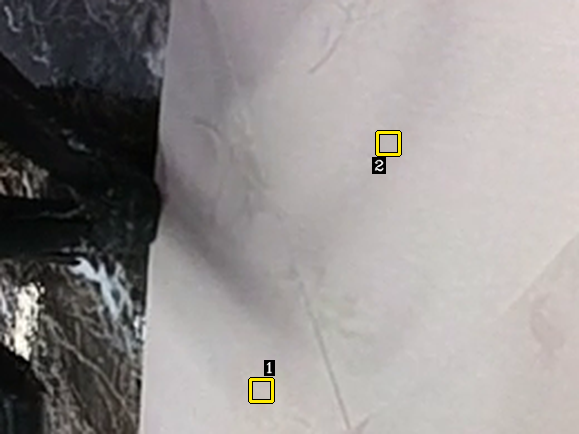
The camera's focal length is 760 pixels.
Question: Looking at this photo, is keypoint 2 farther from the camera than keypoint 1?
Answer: No

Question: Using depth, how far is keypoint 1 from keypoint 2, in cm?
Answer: 4.9 centimetres

